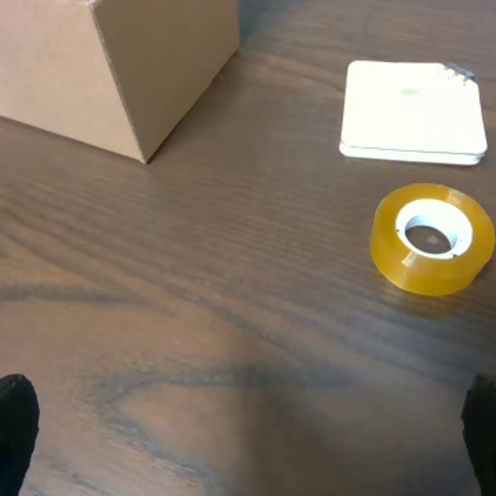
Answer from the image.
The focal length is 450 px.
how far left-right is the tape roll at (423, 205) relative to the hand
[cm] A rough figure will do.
9 to the right
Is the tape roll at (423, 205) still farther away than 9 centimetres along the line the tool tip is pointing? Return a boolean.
true
